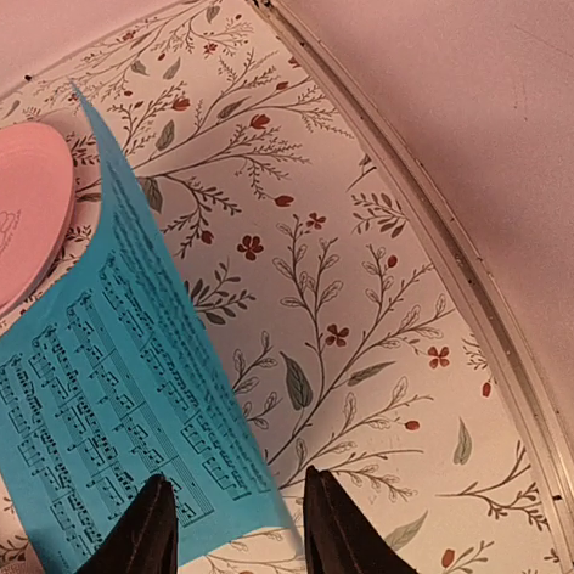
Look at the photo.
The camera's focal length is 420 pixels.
Query: From the camera's view, to sweep the blue page away from the gripper, do you sweep to the right?
a) yes
b) no
Result: b
Query: Assuming x increases rightward, does the blue page have a smaller x-coordinate than the image's centre pixel?
a) yes
b) no
Result: a
